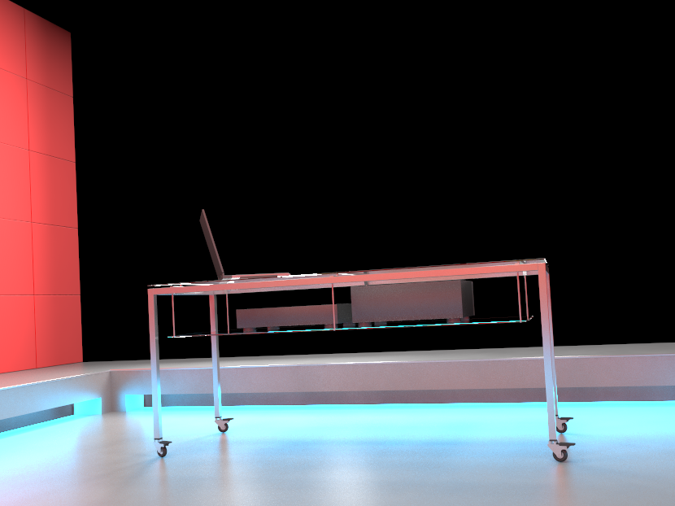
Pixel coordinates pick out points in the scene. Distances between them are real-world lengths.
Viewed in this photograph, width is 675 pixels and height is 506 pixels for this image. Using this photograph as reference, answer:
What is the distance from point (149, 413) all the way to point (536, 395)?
2188 mm

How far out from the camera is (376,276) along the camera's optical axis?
8.63 ft

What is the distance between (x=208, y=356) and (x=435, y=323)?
271cm

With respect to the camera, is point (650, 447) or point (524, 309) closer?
point (650, 447)

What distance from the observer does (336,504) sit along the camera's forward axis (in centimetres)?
204

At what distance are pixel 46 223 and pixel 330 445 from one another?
3.15 m

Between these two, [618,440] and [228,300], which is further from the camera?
[228,300]

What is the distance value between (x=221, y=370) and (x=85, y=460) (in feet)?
4.29

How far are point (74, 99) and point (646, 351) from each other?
435 cm

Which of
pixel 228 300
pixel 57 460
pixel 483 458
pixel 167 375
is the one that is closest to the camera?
pixel 483 458

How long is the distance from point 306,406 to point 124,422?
1.00m

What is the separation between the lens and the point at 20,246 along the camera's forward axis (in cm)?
485

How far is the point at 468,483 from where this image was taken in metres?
2.19

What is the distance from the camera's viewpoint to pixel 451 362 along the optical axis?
375cm

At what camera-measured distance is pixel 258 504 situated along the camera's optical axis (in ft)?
6.82

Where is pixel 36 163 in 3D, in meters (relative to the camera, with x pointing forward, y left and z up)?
(5.07, 2.10, 0.63)

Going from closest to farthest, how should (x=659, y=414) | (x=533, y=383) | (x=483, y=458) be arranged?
(x=483, y=458) < (x=659, y=414) < (x=533, y=383)

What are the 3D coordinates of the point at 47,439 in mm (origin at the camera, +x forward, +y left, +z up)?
(3442, 1390, -895)

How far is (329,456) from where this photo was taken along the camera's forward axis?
8.84ft

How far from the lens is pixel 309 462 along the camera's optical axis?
2.62 metres

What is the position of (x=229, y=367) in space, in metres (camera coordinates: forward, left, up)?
(4.13, 0.62, -0.66)

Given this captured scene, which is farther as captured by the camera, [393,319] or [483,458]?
[393,319]

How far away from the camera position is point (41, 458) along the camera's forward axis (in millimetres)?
2977
